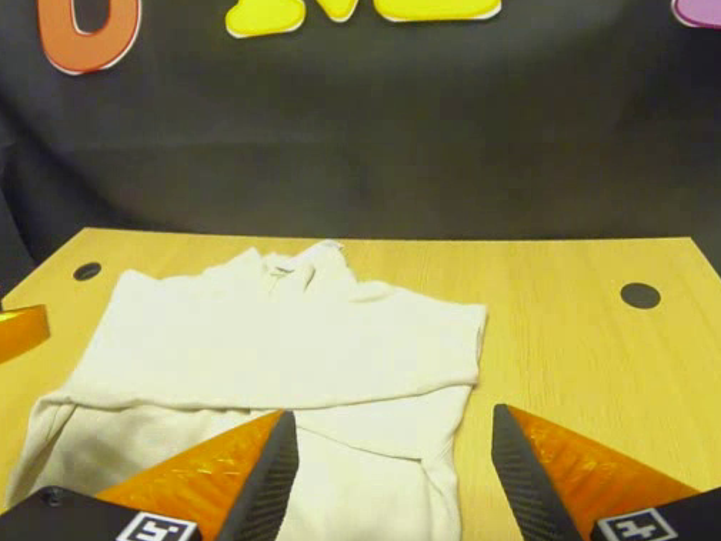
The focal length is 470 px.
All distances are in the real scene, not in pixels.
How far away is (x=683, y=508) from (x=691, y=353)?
0.463 m

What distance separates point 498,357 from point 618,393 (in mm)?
138

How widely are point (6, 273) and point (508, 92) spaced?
3.768 feet

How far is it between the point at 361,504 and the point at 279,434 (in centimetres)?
24.8

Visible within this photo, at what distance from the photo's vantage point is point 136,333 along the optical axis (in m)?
0.539

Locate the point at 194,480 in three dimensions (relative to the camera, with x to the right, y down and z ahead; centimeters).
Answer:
(-4.7, 6.8, 11.0)

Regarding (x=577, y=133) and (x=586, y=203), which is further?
(x=586, y=203)

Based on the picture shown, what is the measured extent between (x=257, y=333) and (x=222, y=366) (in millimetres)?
72

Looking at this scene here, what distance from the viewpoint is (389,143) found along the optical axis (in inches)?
23.71

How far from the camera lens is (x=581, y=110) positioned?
0.505 metres

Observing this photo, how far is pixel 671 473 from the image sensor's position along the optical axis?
301 millimetres

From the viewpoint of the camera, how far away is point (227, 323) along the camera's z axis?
21.81 inches

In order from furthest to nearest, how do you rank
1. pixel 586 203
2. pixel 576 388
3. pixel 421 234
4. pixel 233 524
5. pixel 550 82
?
pixel 421 234
pixel 586 203
pixel 550 82
pixel 576 388
pixel 233 524

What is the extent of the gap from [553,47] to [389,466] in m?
0.545

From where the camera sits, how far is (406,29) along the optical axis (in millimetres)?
484

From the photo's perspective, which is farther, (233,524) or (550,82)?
(550,82)

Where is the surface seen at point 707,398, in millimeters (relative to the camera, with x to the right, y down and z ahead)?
(348, 167, 356)

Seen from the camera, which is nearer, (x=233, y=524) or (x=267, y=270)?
(x=233, y=524)

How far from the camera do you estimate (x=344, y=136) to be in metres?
0.608

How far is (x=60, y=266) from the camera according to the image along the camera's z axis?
747 millimetres

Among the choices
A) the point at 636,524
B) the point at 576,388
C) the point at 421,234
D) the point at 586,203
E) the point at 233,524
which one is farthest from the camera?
the point at 421,234

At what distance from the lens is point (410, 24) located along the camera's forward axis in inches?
18.87

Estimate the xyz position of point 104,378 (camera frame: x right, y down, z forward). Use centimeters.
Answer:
(-29.3, 15.0, 45.7)
